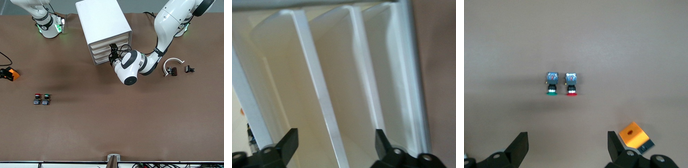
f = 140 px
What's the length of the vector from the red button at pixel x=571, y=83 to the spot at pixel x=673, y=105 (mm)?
376
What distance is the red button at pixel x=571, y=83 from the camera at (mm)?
449
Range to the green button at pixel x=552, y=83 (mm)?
450
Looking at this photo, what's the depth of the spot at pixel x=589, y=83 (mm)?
474
